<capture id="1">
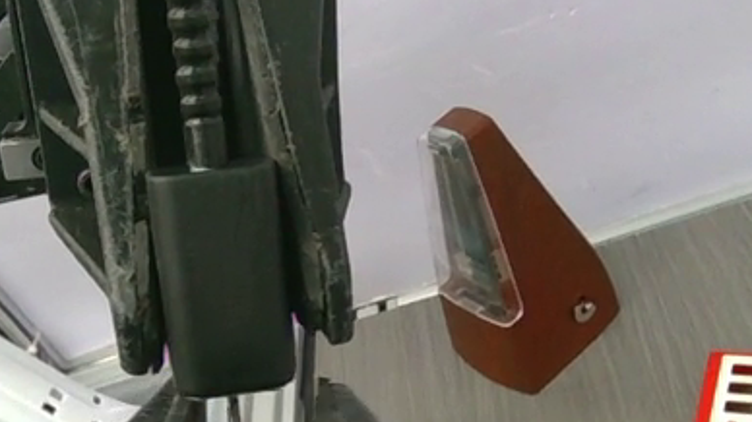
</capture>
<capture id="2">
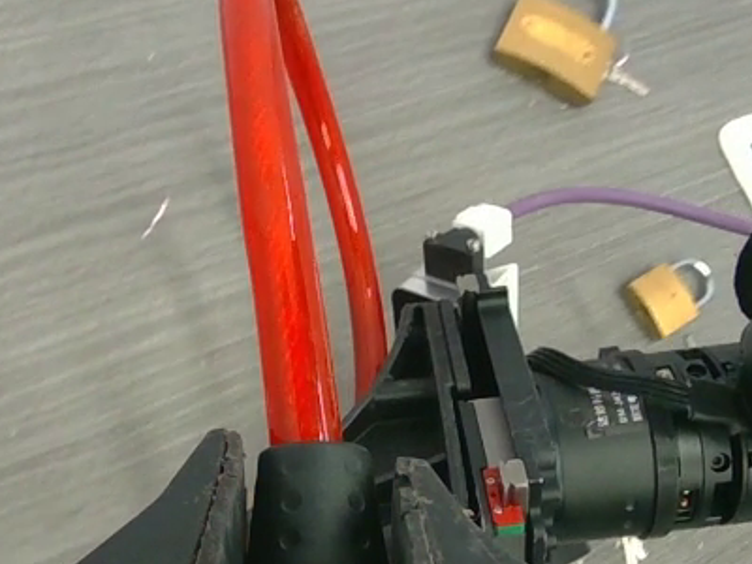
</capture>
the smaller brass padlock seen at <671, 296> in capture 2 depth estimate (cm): 46.2
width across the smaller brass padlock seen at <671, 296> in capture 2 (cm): 3.7
